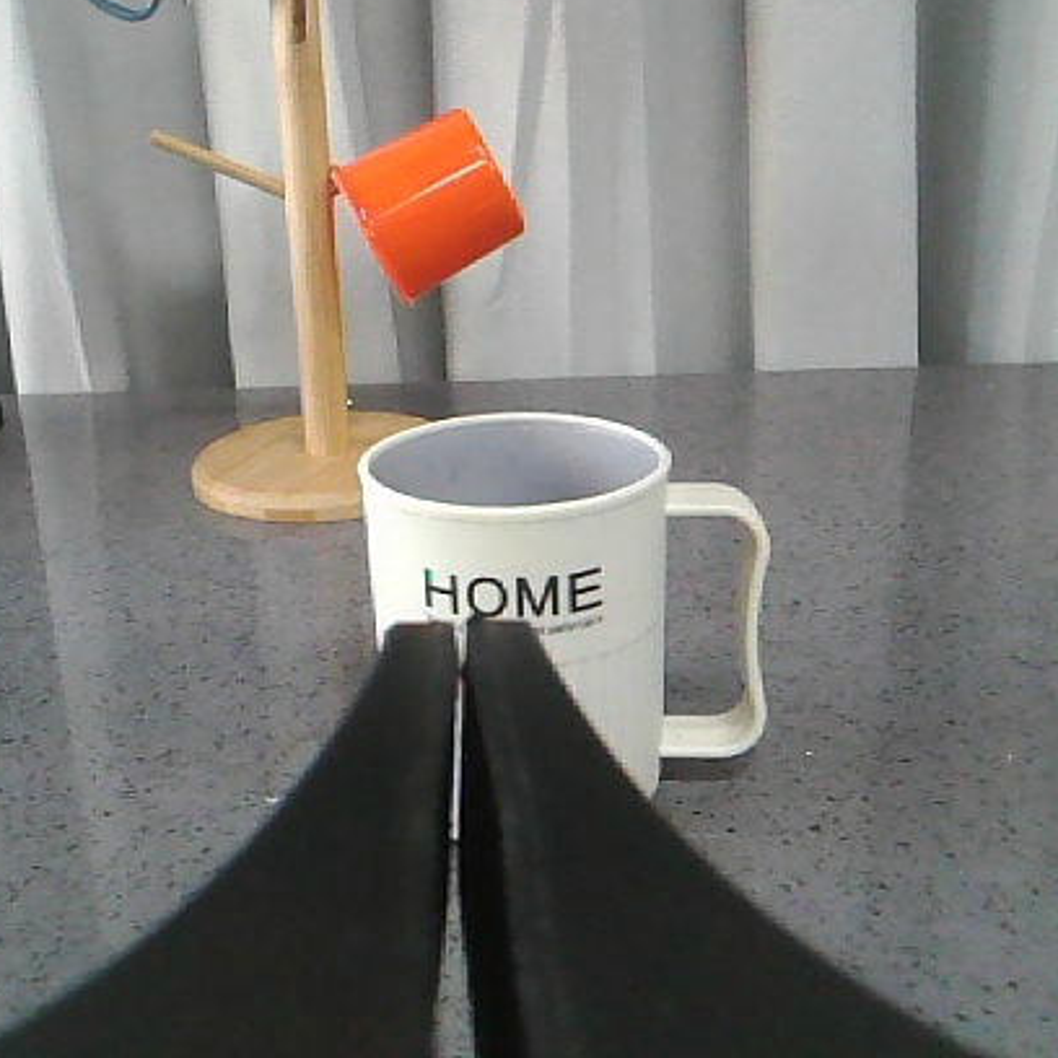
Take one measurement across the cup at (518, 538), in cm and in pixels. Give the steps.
Physical size ≈ 12.2 cm
Endpoints: (368, 452), (761, 679)
Size in pixels = √((761 - 368)² + (679 - 452)²) = 454 px
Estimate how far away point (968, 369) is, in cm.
73.8
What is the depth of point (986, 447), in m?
0.614
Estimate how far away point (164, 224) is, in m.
0.790
